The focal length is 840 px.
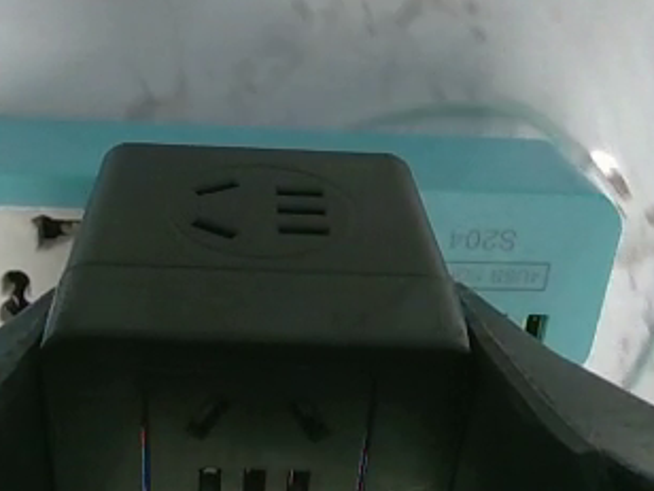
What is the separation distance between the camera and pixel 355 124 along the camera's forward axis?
0.212m

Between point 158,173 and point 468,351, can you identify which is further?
point 158,173

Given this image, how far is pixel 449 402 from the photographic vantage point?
11.6 centimetres

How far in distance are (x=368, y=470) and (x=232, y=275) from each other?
1.32 inches

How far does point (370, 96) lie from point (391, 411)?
11.2cm

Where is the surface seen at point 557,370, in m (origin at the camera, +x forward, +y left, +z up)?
(0.105, -0.028, -0.015)

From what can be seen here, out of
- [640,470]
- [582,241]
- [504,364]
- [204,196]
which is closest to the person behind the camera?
[640,470]

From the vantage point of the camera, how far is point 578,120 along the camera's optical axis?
228mm

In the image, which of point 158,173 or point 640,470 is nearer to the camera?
point 640,470

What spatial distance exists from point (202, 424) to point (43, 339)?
0.024 metres

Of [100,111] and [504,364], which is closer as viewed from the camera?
[504,364]

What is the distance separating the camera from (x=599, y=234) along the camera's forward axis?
0.593ft

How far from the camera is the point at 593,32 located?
218 millimetres

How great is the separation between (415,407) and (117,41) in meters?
0.117

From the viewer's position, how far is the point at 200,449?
4.52 inches

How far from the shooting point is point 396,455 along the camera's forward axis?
119 mm

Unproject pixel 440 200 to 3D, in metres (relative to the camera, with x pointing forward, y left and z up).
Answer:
(0.172, -0.023, 0.009)

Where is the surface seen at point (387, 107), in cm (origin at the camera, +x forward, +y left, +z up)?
(21.2, -1.5, 3.5)

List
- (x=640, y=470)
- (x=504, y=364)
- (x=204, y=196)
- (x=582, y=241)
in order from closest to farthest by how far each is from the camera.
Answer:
(x=640, y=470), (x=504, y=364), (x=204, y=196), (x=582, y=241)

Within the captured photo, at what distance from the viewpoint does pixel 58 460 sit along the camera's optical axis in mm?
113

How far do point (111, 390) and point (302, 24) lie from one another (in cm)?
11.6

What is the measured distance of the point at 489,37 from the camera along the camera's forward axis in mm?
211
